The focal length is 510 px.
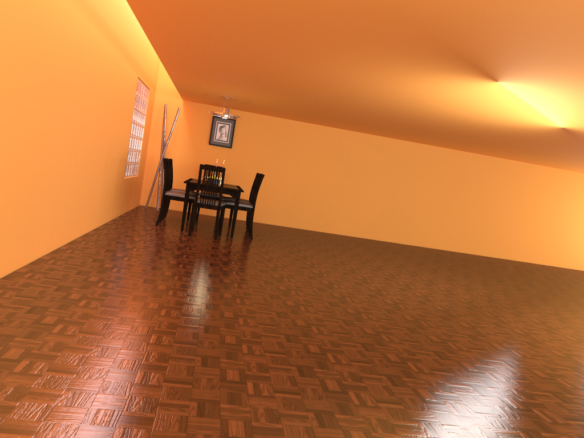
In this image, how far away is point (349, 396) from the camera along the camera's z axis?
204 centimetres

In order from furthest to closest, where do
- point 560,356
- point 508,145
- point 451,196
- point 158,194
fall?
point 451,196 → point 158,194 → point 508,145 → point 560,356

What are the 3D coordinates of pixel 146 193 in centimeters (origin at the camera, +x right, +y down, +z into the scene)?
(-228, -41, 790)

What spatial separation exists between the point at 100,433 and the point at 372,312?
229 centimetres

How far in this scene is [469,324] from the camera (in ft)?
11.8

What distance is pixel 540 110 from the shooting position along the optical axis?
168 inches

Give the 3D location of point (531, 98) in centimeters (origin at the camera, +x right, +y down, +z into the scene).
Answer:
(184, -92, 388)

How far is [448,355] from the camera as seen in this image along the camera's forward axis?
279 cm

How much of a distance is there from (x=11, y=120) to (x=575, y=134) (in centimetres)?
504

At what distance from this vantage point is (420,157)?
847 cm

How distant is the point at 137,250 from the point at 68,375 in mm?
2570

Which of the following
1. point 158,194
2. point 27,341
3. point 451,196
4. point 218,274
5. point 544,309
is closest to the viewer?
point 27,341

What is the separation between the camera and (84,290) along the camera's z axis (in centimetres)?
290

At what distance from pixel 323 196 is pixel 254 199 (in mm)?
2392

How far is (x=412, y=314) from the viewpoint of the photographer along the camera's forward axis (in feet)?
11.9

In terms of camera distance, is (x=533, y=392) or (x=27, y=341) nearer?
(x=27, y=341)

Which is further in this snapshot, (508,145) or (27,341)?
(508,145)

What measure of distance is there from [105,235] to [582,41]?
4058 millimetres

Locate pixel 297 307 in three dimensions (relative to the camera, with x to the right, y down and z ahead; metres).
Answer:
(0.04, 0.58, 3.29)

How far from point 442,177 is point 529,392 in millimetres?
6496

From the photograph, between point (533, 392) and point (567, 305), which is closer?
point (533, 392)

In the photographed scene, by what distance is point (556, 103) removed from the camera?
3898 mm

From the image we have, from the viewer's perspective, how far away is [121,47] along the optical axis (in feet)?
16.4
